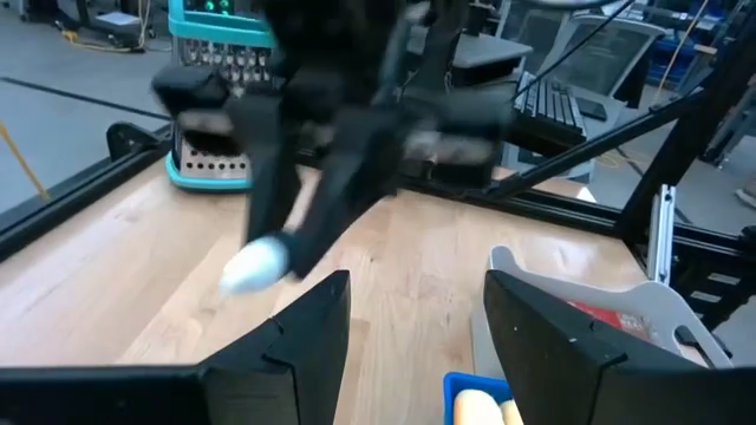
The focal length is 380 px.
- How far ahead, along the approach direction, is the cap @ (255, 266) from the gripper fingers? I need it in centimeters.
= 3.5
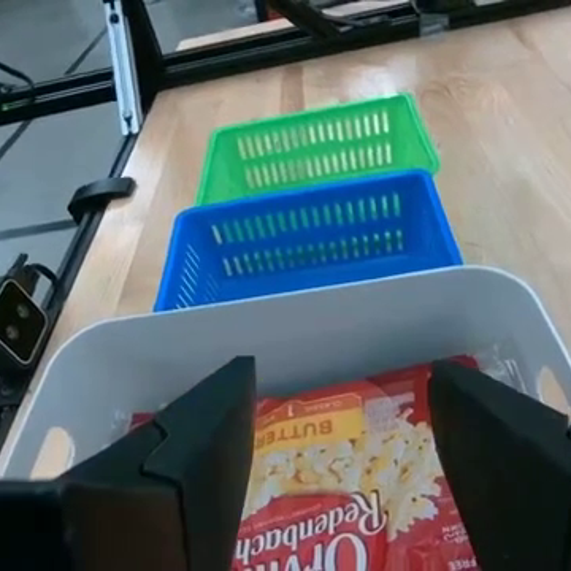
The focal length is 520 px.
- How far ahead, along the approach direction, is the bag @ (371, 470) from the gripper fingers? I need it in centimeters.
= 6.0
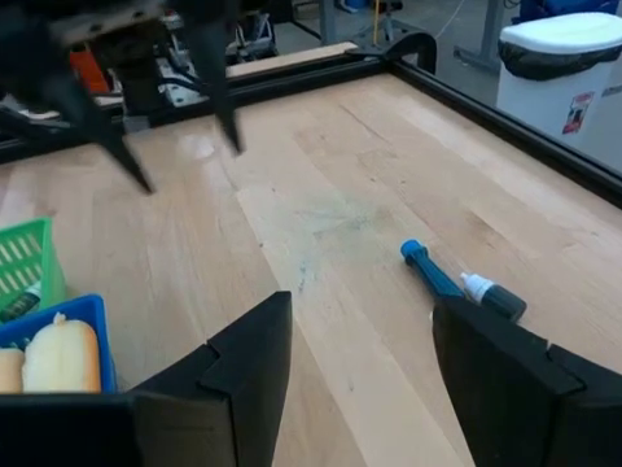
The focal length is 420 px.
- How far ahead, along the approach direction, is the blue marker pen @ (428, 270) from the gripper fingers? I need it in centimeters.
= 18.3
